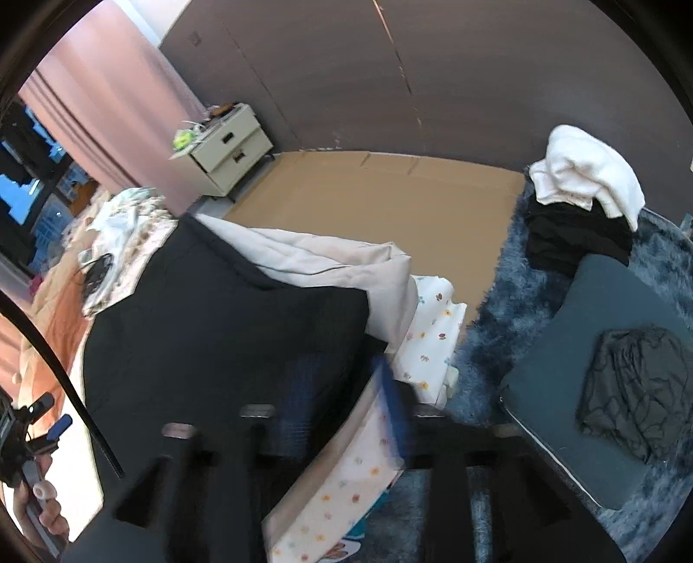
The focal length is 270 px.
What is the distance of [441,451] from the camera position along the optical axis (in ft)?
0.212

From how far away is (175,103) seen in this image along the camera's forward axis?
107.5 cm

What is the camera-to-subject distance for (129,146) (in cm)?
98.9

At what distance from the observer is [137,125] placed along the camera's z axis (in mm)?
972

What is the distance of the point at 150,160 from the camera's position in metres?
1.128
